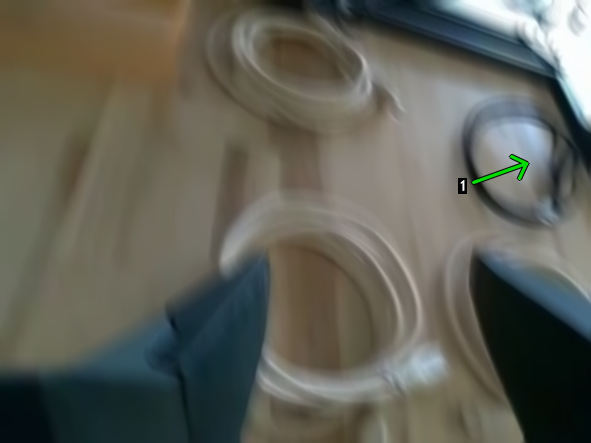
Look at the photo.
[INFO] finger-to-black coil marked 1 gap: 0.425 meters.
